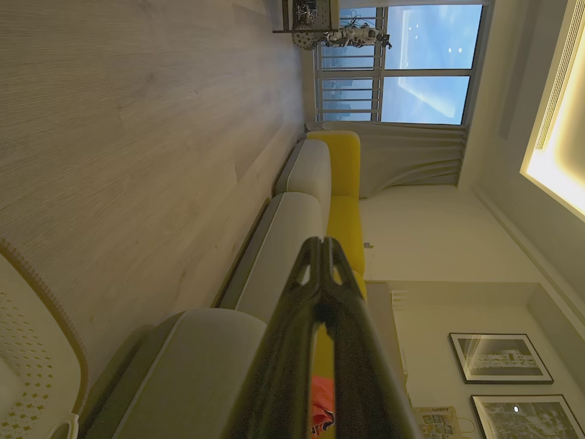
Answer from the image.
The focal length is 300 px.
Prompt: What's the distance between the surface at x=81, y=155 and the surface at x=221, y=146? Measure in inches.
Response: 26.9

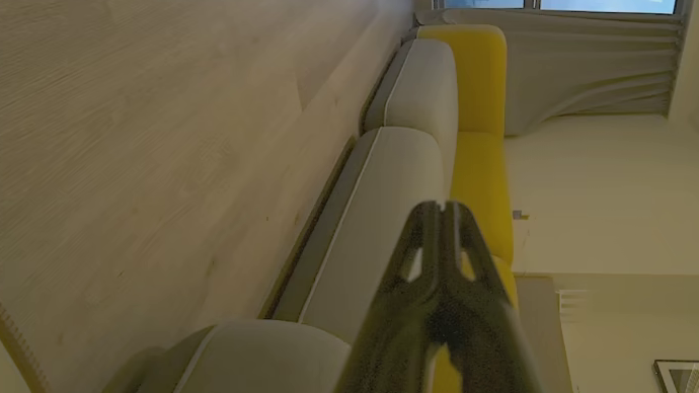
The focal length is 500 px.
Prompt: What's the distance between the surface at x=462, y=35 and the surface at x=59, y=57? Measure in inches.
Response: 100.6

